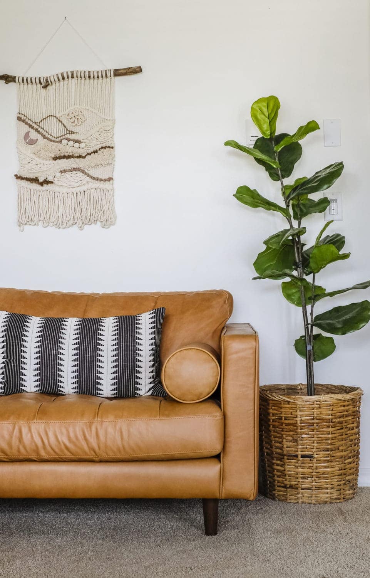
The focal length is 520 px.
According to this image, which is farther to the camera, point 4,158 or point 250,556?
point 4,158

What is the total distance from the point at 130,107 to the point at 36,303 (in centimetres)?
109

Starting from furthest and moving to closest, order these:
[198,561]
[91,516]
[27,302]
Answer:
[27,302] > [91,516] > [198,561]

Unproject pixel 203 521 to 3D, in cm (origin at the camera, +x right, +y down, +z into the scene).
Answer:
(7, 83, 185)

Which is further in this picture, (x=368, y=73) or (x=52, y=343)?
(x=368, y=73)

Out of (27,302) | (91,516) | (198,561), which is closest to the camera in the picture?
(198,561)

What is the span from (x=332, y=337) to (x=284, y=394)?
353 mm

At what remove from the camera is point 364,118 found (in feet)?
8.14

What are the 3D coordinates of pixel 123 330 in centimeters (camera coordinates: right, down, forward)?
(-24, 16, 201)

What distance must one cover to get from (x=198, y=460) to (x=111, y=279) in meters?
1.15

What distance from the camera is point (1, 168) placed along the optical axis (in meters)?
2.64

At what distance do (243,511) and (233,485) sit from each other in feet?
1.06

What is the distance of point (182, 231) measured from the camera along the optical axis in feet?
8.42

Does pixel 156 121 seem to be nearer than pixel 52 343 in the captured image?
No

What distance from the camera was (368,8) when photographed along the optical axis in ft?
8.13

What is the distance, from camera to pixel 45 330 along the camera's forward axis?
6.66 ft

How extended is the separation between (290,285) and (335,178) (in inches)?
18.8

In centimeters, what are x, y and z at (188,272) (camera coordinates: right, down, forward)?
(2, -8, 256)

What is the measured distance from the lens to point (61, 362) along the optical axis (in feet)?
6.47

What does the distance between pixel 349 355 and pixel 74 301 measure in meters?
1.31

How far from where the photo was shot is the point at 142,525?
1822 millimetres

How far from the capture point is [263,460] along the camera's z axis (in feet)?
7.03

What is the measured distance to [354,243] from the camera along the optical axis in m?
2.48
